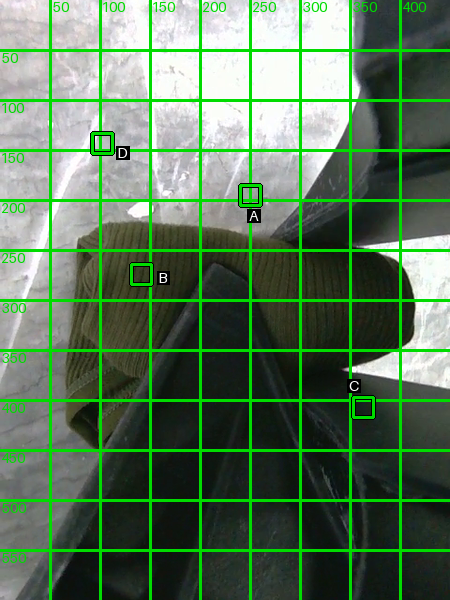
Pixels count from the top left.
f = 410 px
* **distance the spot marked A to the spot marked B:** 6.2 cm
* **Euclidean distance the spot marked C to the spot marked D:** 11.1 cm
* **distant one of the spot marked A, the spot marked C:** the spot marked A
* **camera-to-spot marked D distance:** 13.1 cm
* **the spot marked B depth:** 10.3 cm
